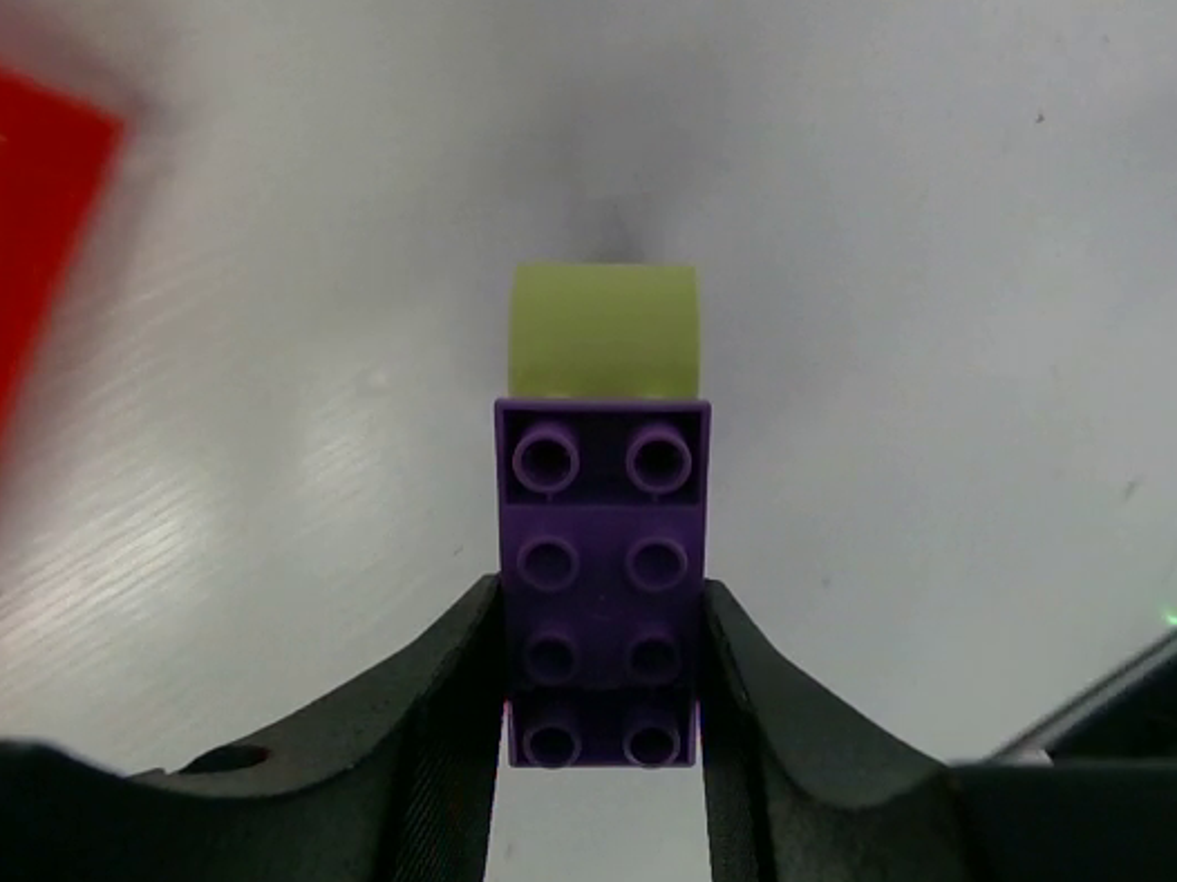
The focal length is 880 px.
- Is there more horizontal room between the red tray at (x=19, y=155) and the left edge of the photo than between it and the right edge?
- no
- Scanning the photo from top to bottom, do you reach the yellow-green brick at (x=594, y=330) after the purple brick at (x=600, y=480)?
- no
